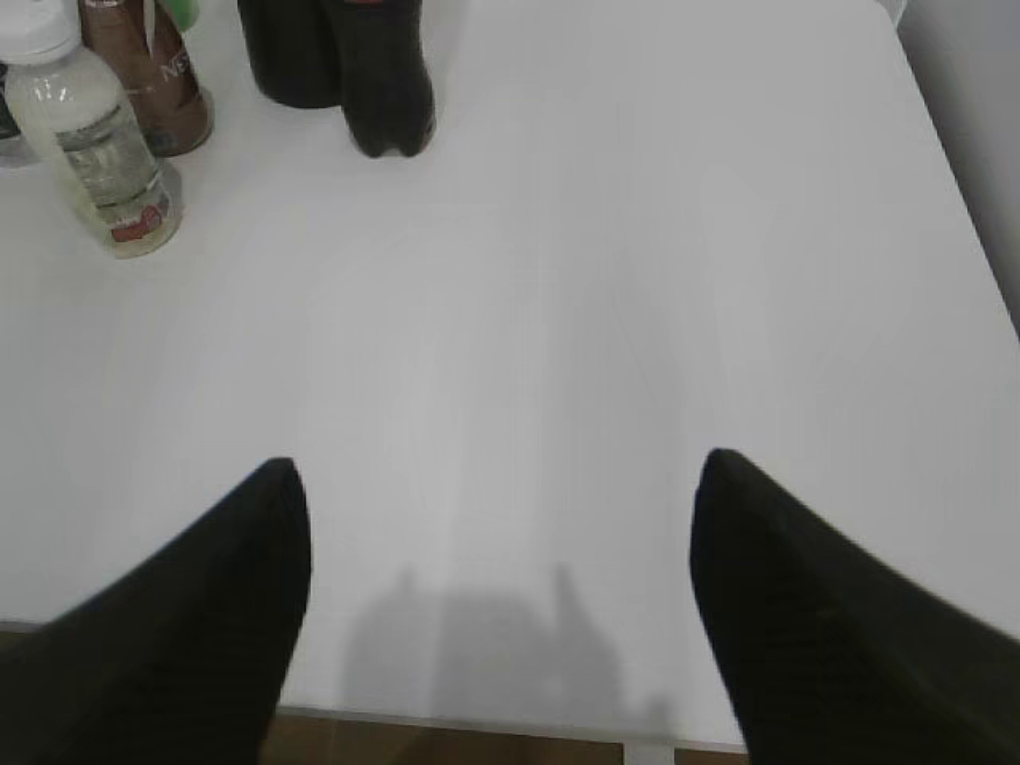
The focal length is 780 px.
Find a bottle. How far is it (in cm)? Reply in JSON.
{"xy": [69, 104], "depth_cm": 37.2}
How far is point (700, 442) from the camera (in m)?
0.389
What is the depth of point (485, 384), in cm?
40.7
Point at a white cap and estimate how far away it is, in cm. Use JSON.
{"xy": [40, 31], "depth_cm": 34.6}
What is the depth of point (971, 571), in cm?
35.2
